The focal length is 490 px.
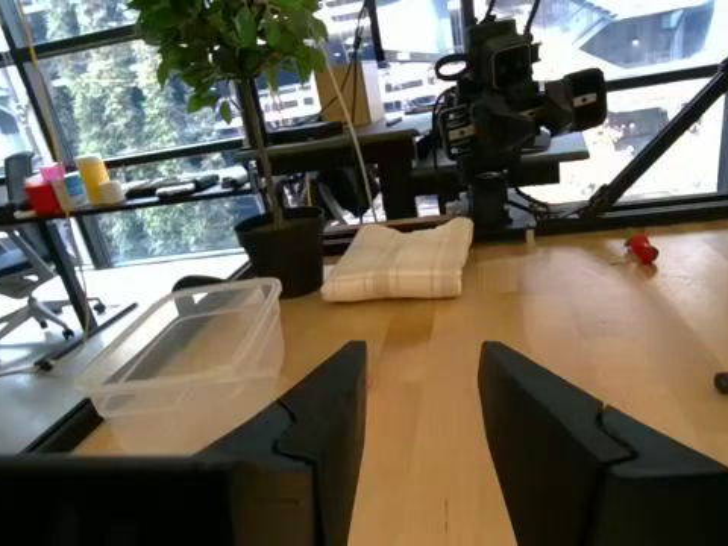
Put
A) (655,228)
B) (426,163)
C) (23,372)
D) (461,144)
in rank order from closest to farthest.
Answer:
(461,144) < (655,228) < (426,163) < (23,372)

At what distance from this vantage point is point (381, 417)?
389 mm

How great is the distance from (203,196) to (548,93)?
173.2 centimetres

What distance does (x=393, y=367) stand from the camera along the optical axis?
0.454 m

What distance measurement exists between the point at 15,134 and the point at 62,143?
1.174ft

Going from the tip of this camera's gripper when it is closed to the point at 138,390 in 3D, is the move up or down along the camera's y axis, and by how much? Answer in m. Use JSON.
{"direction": "down", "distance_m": 0.061}

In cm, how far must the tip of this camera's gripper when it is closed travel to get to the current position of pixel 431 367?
34.3

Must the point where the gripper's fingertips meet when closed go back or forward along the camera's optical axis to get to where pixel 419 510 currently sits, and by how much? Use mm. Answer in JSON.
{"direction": "forward", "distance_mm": 188}

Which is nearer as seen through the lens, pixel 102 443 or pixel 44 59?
pixel 102 443

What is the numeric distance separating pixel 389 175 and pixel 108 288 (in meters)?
3.027

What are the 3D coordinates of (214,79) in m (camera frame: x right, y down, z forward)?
(-0.183, -0.238, 0.610)

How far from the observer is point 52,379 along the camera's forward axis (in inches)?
98.37

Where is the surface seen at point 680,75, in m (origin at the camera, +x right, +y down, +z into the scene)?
(1.905, -1.192, 2.866)

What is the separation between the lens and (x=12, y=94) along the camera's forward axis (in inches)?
136.52

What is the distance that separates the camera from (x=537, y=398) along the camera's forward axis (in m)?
0.075

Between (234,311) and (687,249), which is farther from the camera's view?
(687,249)

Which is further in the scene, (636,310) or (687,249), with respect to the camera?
(687,249)

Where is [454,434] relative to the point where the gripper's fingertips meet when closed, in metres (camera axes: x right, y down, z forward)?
(0.052, 0.098, 0.246)

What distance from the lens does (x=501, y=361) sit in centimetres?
9.2

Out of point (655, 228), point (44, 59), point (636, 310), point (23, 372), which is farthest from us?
point (44, 59)

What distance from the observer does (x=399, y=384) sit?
0.428 m

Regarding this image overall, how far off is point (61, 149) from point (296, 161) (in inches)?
124.49

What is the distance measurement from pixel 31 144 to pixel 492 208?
392.2cm

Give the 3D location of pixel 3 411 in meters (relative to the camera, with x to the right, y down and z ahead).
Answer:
(-1.639, 0.633, 2.270)

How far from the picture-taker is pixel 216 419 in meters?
0.359

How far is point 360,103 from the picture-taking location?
1283 mm

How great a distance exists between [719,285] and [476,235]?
1.049 ft
